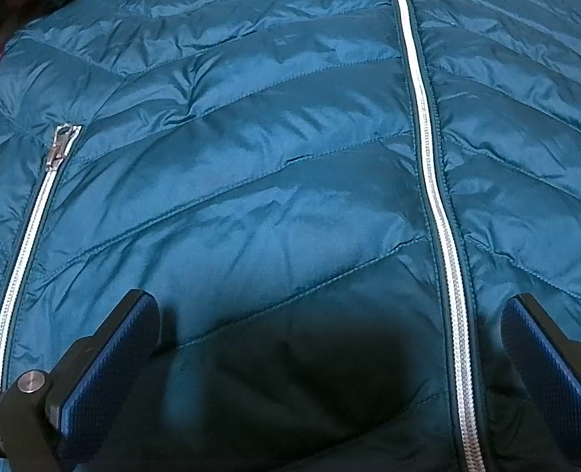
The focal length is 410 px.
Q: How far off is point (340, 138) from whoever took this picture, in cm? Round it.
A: 17 centimeters
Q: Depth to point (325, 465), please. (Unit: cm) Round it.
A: 11 centimeters
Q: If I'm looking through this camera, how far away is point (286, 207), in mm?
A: 150 millimeters
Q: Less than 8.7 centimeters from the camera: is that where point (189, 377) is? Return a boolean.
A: false
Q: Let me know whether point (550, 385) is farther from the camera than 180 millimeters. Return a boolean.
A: false
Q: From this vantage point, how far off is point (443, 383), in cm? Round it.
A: 12 centimeters
